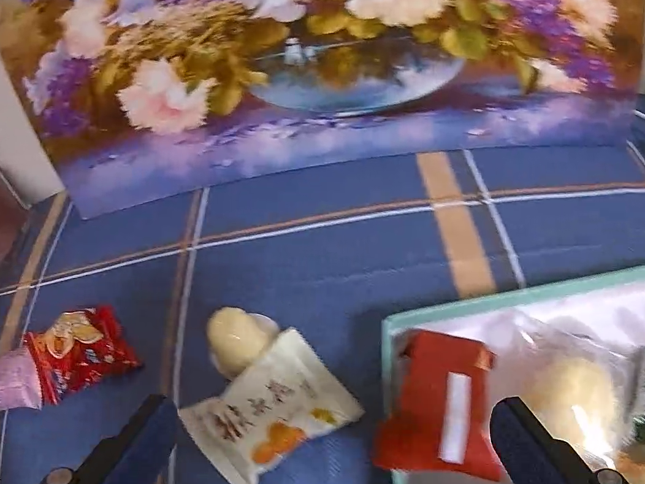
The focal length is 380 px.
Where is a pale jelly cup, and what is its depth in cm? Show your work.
Pixel: (236, 332)
Endpoints: (213, 313), (259, 358)
Size in pixels = √((259 - 213)² + (358 - 313)²) = 64 px
Actual size ≈ 3.7 cm
Distance from the camera = focal length · actual size / size in pixels = 380 · 3.7 / 64 = 22.0 cm
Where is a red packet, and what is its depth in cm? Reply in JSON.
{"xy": [438, 416], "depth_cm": 15.2}
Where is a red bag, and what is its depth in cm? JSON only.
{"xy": [83, 349], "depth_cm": 21.2}
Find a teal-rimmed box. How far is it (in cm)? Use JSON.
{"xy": [558, 294], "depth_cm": 19.8}
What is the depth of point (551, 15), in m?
0.202
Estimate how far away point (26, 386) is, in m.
0.222
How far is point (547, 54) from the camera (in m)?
0.228
